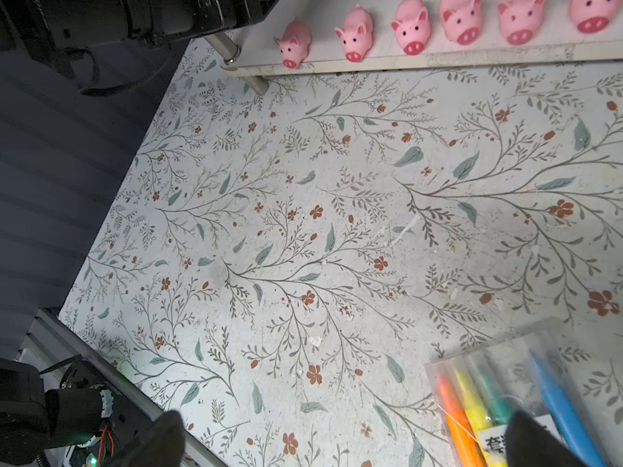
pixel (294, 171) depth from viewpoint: 0.43 metres.
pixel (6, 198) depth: 0.61 metres.
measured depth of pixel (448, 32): 0.28 metres.
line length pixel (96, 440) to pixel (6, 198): 0.42 metres.
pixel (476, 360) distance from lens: 0.23 metres.
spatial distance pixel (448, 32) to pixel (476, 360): 0.26 metres.
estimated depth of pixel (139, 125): 0.74 metres.
